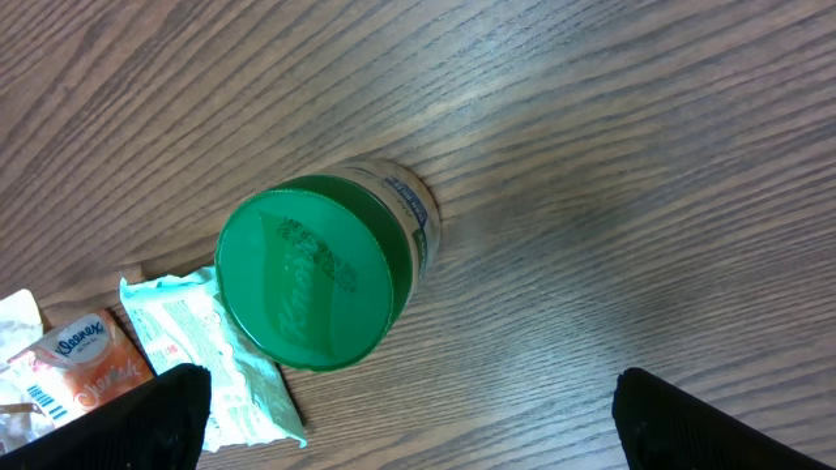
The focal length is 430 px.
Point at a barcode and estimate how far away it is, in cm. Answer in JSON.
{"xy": [45, 400], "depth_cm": 23.8}
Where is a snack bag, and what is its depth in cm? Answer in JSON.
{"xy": [80, 366], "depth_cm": 24.6}
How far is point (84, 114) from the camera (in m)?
0.242
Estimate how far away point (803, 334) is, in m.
0.184
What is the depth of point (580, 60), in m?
0.177
